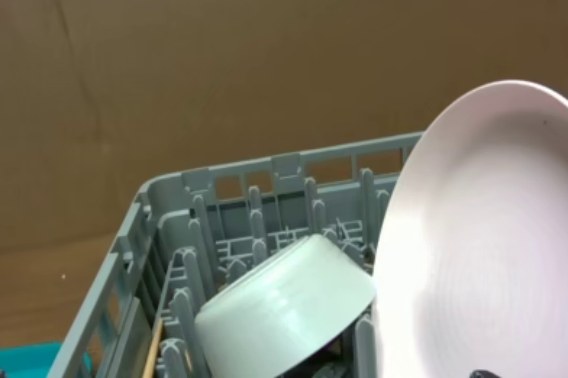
the small white bowl located at (278, 313)_width (inches) = 2
the small white bowl located at (278, 313) tip-to-tip length (inches) = 4
viewer distance to the plate located at (520, 283) (inches) = 8
